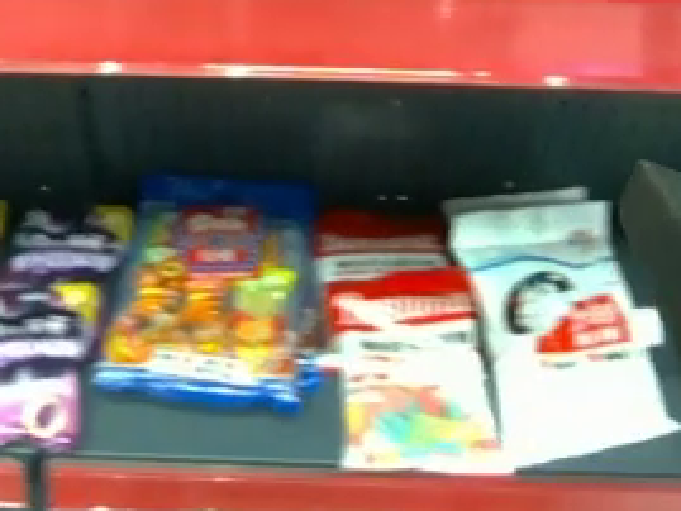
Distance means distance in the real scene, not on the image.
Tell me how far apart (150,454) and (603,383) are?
362mm

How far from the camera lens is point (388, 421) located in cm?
65.8

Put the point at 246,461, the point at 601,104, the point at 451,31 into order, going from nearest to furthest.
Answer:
the point at 451,31, the point at 246,461, the point at 601,104

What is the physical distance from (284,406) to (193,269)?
0.147 m

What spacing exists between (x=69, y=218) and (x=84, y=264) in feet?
0.212

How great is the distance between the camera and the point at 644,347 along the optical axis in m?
0.708

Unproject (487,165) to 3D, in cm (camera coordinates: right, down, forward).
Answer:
(13.8, -8.6, 80.9)

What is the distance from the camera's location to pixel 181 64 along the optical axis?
336 millimetres

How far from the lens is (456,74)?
13.59 inches

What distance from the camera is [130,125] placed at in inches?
29.42

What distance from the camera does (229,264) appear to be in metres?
0.718

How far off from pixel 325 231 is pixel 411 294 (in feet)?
0.411

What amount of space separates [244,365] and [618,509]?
0.312m

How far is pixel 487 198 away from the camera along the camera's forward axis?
816mm

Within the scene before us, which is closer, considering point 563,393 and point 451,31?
point 451,31

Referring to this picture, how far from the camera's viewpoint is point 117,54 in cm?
33.3

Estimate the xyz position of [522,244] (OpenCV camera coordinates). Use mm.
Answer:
(157, -10, 743)

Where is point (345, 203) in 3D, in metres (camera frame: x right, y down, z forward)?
(0.003, -0.051, 0.829)

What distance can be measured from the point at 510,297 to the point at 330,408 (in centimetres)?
17.8

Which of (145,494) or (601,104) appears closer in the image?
(145,494)

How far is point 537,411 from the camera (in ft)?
2.209

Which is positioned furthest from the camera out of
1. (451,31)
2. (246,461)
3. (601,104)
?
(601,104)

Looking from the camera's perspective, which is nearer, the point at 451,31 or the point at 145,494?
the point at 451,31
